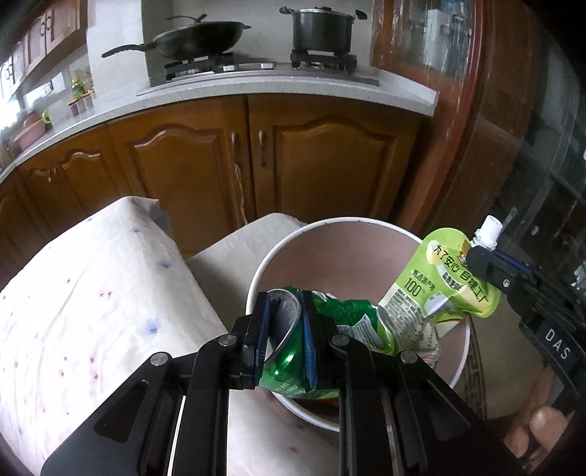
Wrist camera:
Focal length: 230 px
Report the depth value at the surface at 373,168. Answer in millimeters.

It's roughly 580 millimeters from the lens.

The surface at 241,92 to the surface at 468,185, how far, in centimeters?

They're about 61.6 centimeters apart.

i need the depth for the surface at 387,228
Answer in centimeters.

Looks like 22.2 centimeters.

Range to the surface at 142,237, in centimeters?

24.0 centimeters from the camera.

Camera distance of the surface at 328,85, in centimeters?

Around 40.6 centimeters.

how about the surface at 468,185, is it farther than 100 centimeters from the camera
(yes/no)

No.

